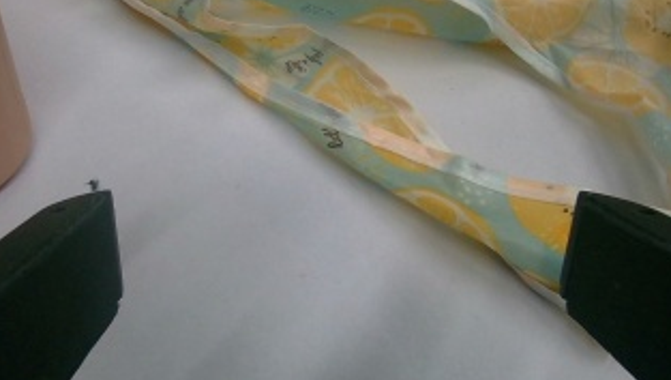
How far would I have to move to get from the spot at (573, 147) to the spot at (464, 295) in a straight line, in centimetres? 10.2 centimetres or so.
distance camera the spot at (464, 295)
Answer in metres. It's 0.161 metres away.
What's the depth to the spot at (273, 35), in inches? Roughly 8.0 inches.
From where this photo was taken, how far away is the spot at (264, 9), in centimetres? Depth: 22.0 centimetres.
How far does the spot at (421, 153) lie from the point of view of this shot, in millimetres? 176 millimetres, roughly.
